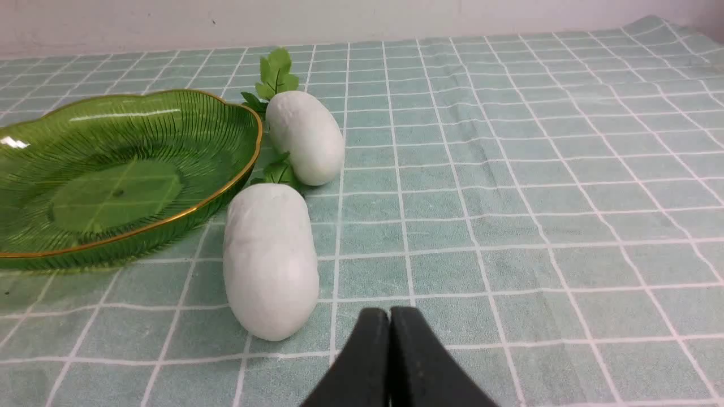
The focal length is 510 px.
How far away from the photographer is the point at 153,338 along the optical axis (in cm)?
29.9

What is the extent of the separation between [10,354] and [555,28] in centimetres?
73.3

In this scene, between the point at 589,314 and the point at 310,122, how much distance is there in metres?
0.244

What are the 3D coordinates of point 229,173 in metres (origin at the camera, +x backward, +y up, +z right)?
(-0.438, 0.034, -0.123)

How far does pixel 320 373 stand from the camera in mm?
275

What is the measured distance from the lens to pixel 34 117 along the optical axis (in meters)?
0.576

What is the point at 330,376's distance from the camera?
0.281ft

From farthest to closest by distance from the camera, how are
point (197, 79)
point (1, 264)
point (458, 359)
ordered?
point (197, 79) → point (1, 264) → point (458, 359)

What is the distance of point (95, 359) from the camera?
28.8 centimetres

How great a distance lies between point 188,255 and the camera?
1.172ft

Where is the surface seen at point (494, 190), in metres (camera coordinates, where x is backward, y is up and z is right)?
(-0.414, 0.018, 0.097)

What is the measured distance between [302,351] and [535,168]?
26.0 centimetres

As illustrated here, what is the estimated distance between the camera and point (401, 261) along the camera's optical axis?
34.7cm

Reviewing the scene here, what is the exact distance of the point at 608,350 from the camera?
0.279 metres

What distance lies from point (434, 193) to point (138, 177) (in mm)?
260

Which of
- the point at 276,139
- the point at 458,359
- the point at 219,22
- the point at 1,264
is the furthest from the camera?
the point at 219,22

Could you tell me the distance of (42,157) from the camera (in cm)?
45.6

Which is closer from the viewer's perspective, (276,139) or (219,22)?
(276,139)

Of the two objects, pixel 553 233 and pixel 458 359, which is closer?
pixel 458 359

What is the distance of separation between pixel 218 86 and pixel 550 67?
40.6cm

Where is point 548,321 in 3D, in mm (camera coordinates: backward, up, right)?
(-298, -63, 102)

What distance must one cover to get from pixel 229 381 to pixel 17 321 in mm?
150

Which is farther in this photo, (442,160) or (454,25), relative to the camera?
(454,25)
